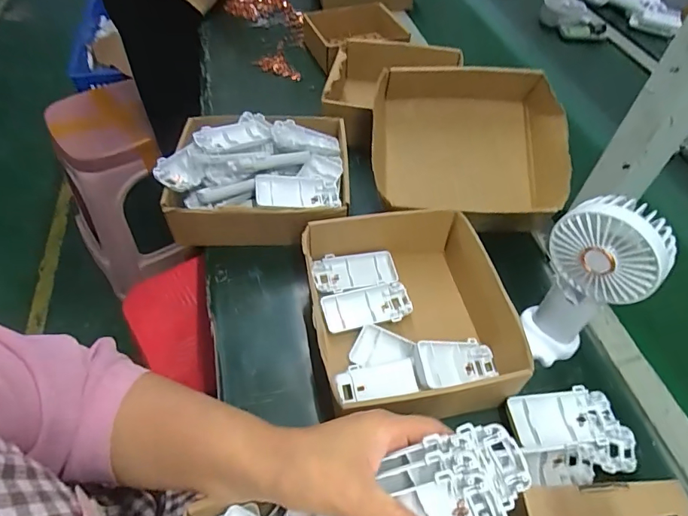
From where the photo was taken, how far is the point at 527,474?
0.27 metres

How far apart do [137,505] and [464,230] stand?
438 mm

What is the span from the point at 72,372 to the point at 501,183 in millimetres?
534

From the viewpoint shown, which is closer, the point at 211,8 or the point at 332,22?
the point at 332,22

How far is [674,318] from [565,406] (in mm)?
275

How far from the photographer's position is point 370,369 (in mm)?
439

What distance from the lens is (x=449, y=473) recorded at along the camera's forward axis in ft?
0.85

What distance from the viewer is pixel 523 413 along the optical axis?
16.21 inches

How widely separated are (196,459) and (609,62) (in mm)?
1132

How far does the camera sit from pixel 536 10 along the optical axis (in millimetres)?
1115

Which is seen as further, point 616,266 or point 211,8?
point 211,8

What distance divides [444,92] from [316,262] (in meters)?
0.29

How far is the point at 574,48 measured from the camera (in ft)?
3.34

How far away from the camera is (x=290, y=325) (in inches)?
19.07

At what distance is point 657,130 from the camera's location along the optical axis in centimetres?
38.9

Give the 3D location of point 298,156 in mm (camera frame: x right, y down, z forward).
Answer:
(-54, -121, 536)

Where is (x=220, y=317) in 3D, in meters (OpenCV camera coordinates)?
(-0.136, 0.065, 0.496)

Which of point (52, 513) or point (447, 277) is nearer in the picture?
point (52, 513)

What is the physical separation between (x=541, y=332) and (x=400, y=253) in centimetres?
17.6

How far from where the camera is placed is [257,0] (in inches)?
39.95

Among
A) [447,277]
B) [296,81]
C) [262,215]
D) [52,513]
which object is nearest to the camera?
[52,513]

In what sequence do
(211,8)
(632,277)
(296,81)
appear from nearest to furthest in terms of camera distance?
(632,277) → (296,81) → (211,8)

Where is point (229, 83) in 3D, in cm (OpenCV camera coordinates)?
(-20.4, -31.1, 80.2)
